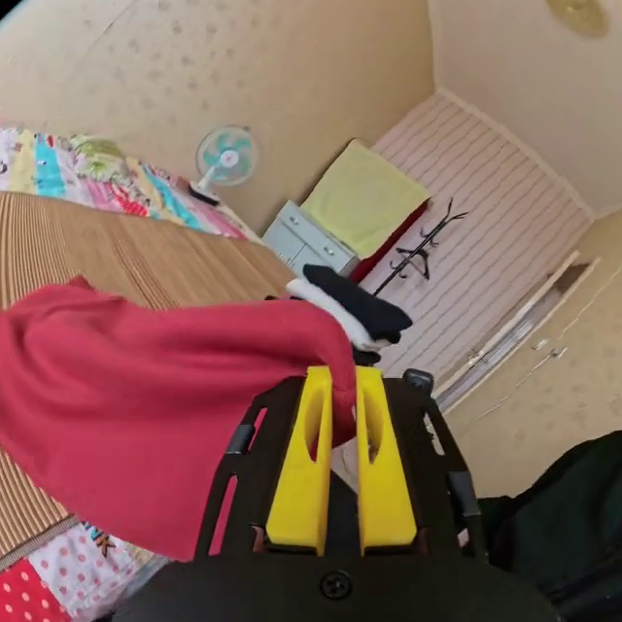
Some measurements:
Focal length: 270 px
In this picture, how far from the camera is point (x=503, y=262)? I need it in cm. Number only.
247
At what distance from the camera does point (x=577, y=224) appear? I need it in cm. Number only.
213
Let me know the depth of point (x=436, y=266). I need it in cm. Number only.
271
Between point (x=503, y=262) and point (x=577, y=224), how far is it? I need it in cm. Number only.
113
